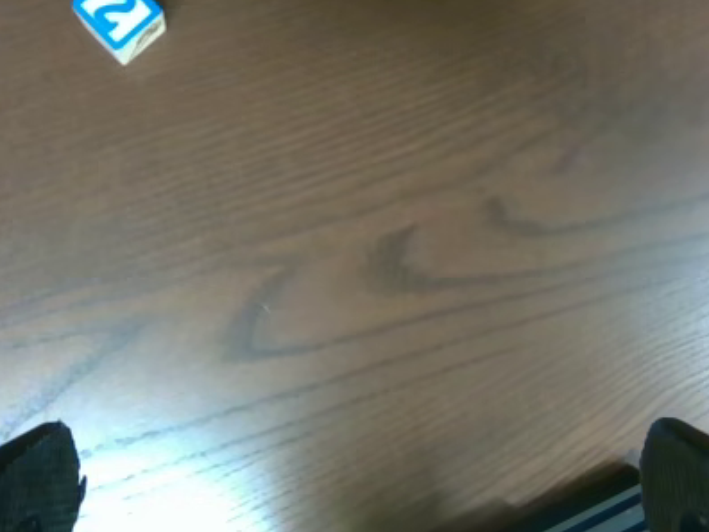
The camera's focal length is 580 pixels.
If the hand keeps moving straight where it points, how far until the fingertips are level with the block at (119,13)? 8.5 inches
how much sideways and how much vertical for the gripper to target the block at (119,13) 4.3 inches left / 2.4 inches up
